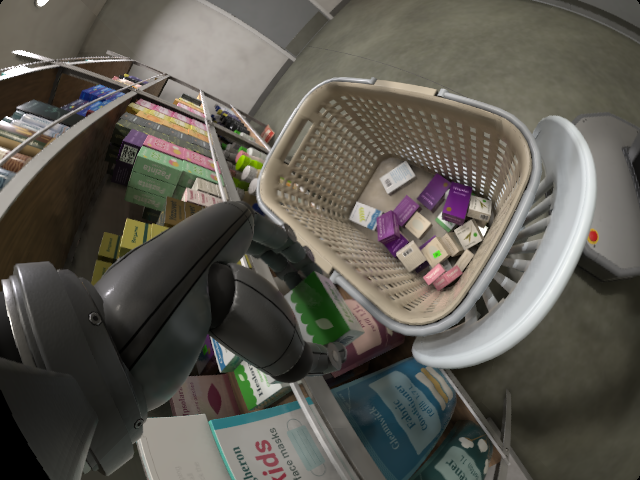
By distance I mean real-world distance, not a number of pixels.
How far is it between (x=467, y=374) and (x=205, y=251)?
1082 mm

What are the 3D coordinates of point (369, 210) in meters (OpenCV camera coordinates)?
(0.152, -0.090, 0.720)

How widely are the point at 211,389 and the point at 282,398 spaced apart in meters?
0.148

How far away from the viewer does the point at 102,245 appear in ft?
0.931

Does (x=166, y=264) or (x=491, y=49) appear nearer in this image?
(x=166, y=264)

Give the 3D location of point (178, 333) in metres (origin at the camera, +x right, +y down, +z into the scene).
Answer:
(-0.040, 0.027, 0.056)

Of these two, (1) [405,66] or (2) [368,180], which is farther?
(1) [405,66]

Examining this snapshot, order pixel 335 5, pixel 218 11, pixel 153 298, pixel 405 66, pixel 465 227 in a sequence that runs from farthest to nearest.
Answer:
pixel 335 5, pixel 218 11, pixel 405 66, pixel 465 227, pixel 153 298

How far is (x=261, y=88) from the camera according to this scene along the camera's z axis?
2.642 meters

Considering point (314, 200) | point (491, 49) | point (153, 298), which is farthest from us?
point (491, 49)

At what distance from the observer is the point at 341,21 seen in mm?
2074

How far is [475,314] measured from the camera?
301 mm

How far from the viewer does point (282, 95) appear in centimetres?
243.5

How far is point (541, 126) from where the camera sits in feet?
0.762

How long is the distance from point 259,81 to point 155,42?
147.2cm

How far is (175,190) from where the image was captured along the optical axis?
0.470 m

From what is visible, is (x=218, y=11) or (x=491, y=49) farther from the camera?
(x=218, y=11)

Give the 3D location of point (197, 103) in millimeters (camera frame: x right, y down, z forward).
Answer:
(-876, -977, 1366)

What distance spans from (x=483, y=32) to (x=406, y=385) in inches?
77.38

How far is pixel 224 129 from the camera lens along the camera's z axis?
0.971 meters

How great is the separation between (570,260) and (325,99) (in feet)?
1.920

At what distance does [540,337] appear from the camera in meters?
0.583

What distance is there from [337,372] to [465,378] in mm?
761
